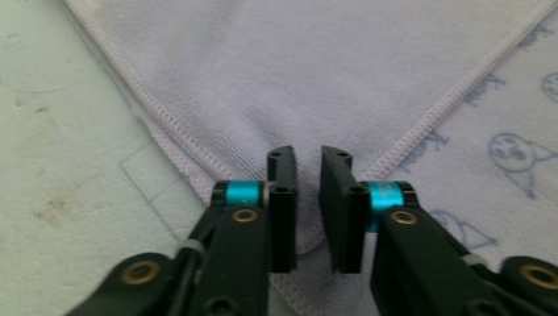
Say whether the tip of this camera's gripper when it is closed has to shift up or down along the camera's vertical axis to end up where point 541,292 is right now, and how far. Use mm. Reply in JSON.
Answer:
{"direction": "down", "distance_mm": 16}

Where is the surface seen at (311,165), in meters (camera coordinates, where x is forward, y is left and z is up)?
(0.105, -0.012, -0.003)

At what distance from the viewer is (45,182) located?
118mm

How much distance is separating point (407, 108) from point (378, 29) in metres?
0.056

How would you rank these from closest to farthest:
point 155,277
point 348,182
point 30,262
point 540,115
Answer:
point 155,277 < point 348,182 < point 30,262 < point 540,115

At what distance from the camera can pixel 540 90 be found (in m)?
0.141

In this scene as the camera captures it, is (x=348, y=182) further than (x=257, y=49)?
No

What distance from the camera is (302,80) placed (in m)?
0.136

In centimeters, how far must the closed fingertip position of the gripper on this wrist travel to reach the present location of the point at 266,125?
2.6

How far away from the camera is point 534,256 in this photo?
103mm

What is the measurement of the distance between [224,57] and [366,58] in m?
0.074

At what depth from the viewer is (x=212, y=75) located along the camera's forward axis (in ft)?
0.441

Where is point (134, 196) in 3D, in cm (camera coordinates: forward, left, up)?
(11.5, 5.8, -1.6)

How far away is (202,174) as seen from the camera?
0.342ft

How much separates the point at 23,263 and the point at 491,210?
0.580ft

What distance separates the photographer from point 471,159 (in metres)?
0.122

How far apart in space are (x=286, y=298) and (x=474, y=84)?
0.449 ft

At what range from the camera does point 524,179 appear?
4.62 inches

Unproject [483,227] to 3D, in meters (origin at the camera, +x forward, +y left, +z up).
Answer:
(0.108, -0.078, -0.026)

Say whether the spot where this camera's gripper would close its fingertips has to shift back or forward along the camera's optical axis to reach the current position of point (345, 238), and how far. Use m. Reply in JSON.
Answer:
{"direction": "back", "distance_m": 0.038}

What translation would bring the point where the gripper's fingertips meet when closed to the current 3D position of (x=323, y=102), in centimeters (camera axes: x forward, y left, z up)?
(1.3, -1.0, 3.2)

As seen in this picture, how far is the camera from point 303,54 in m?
0.148

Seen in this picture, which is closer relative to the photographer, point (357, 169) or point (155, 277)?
point (155, 277)

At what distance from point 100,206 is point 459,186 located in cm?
14.5

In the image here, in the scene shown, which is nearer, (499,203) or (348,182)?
(348,182)

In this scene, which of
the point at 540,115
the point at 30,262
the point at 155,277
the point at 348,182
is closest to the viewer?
the point at 155,277

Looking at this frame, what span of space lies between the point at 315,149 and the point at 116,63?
0.368 feet
